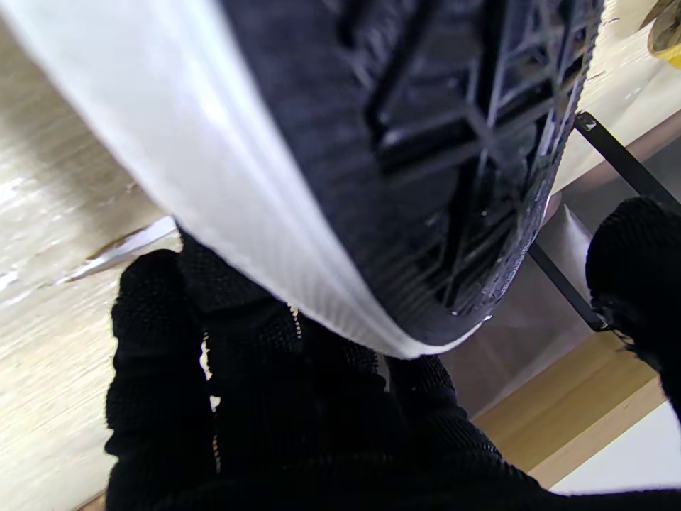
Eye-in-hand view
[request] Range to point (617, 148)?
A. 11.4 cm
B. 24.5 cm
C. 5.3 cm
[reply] B.
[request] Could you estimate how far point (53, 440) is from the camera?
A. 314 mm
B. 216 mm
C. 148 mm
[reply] B.
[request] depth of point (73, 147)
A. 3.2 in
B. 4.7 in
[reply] A.
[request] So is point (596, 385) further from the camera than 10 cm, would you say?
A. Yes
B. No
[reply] A.
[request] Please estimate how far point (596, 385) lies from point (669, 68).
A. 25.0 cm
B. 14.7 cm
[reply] A.
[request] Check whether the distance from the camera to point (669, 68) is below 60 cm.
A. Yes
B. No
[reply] A.
